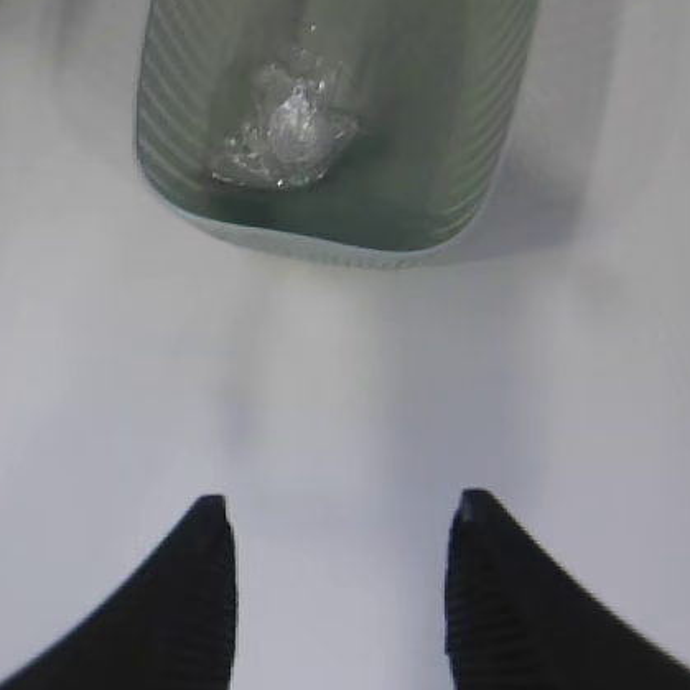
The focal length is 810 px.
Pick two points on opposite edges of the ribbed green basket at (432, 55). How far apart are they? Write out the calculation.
Actual size: about 15.5 cm
Edges: (137, 124), (509, 124)
Size in the image = 509 - 137 = 372 px
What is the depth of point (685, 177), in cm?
41.8
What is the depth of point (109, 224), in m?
0.416
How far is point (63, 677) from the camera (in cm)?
7.3
